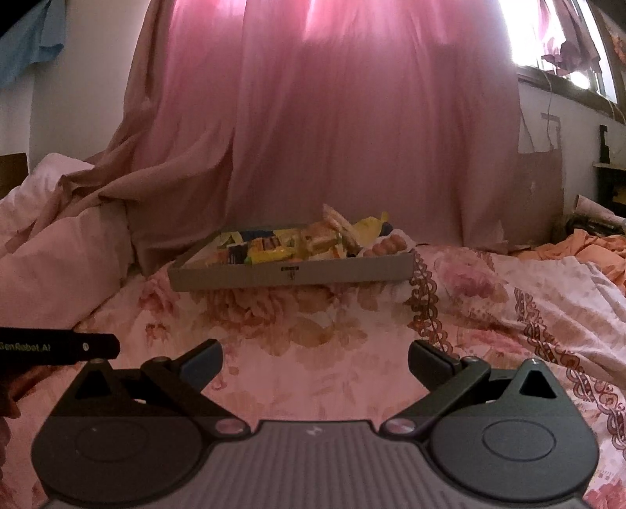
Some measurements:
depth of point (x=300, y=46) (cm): 58.6
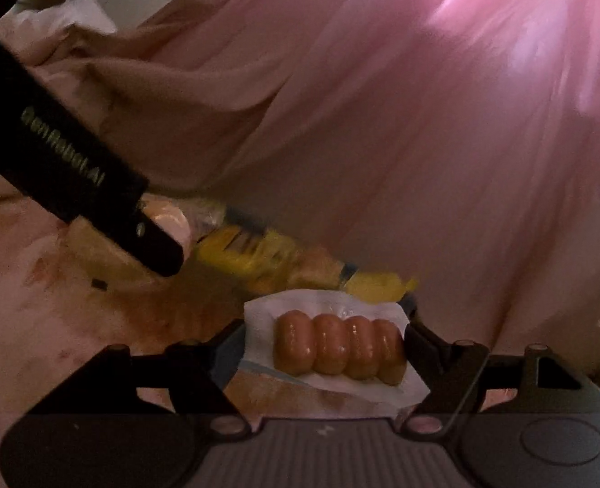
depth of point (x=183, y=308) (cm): 31.0
